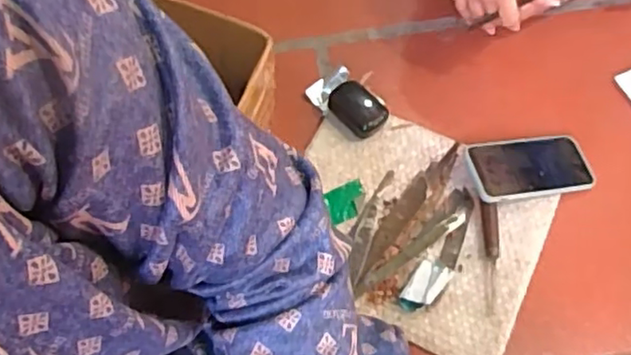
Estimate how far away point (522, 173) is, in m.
0.770
